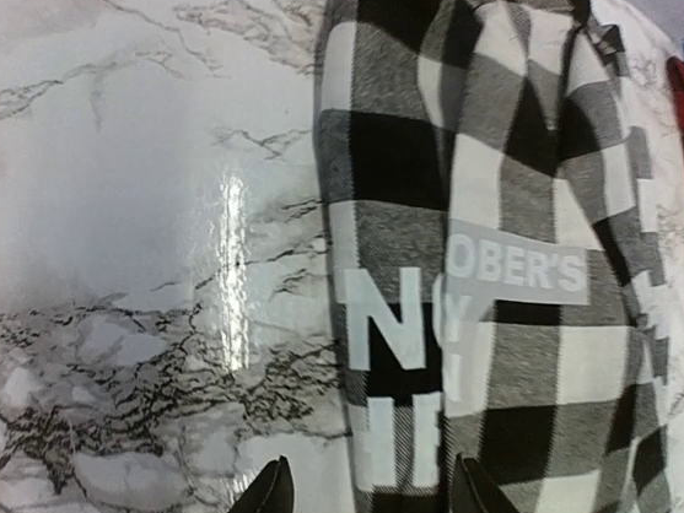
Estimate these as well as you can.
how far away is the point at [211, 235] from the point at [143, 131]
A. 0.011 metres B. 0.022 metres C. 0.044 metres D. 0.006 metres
C
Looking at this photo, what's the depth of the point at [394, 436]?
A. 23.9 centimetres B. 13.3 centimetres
B
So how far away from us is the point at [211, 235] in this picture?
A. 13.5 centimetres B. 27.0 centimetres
A
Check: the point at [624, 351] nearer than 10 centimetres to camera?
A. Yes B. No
B
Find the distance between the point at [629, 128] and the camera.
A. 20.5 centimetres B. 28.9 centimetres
A
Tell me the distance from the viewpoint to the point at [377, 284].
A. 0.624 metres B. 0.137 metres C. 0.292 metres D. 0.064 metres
B
